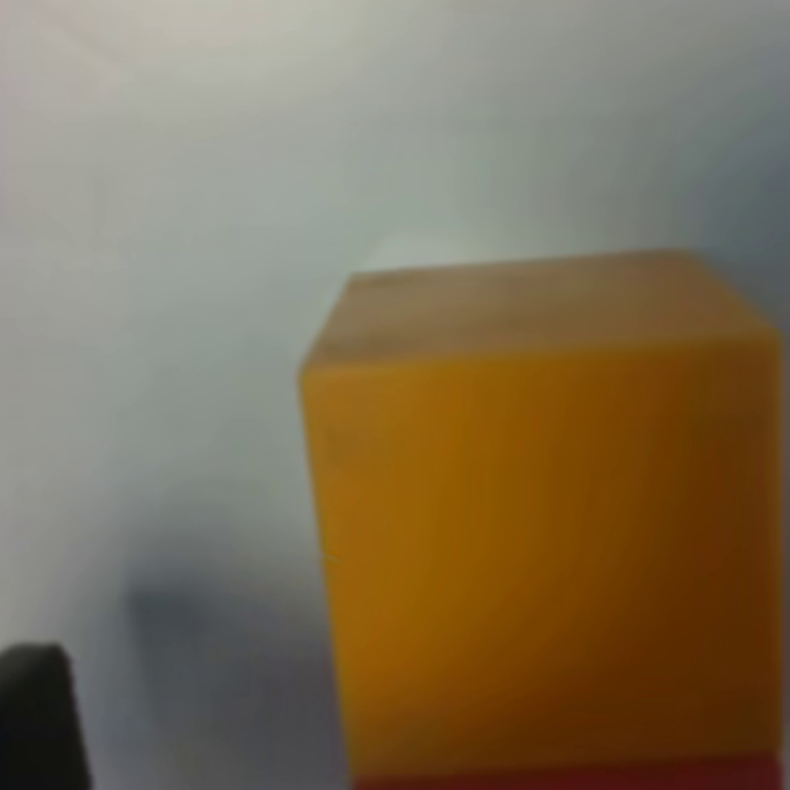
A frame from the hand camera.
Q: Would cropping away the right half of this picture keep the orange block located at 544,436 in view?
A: no
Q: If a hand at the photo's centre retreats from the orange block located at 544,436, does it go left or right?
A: left
